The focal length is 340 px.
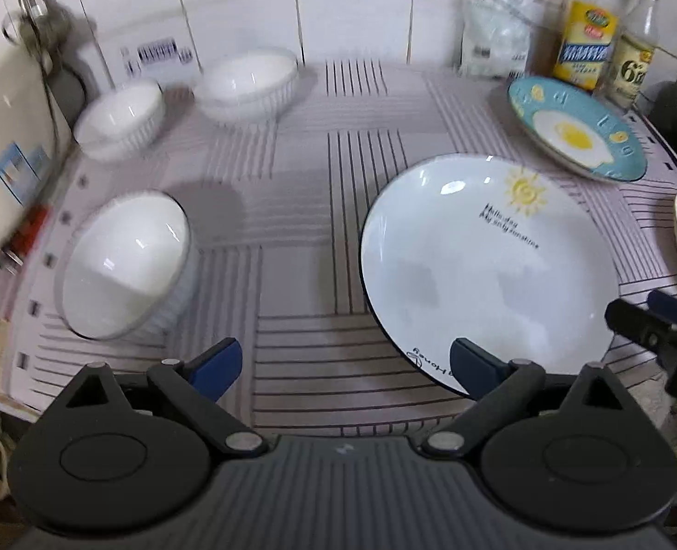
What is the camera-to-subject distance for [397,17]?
360 millimetres

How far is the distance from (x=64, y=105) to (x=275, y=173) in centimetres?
43.1

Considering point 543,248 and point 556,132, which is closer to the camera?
point 543,248

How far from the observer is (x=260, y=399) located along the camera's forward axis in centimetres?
21.7

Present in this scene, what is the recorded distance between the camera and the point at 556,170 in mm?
305

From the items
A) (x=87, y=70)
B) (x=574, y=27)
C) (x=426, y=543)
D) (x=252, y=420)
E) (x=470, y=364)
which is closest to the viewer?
(x=426, y=543)

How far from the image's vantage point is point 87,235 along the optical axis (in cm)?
23.0

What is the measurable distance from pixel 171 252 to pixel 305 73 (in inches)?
11.97

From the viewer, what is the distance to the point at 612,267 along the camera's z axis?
20.5 cm

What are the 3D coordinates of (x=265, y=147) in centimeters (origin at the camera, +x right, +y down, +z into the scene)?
(-7.6, -13.1, 33.4)

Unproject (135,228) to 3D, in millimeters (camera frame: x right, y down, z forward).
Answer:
(-167, -37, 247)

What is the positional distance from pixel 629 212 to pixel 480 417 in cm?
36.9

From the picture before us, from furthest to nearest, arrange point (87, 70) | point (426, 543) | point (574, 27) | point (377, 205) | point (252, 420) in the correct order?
point (87, 70) > point (574, 27) > point (377, 205) > point (252, 420) > point (426, 543)

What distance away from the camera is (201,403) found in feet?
0.243

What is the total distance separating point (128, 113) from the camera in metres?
0.350

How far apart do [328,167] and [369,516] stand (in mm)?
303

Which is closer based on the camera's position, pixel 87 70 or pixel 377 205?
pixel 377 205

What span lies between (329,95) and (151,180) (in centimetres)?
22.7

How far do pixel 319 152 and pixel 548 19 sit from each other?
40.8cm

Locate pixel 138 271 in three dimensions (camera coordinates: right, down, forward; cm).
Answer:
(-17.2, -0.2, 26.4)

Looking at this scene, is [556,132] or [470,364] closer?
[470,364]

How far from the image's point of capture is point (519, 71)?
36.3cm

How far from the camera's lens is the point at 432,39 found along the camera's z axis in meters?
0.386
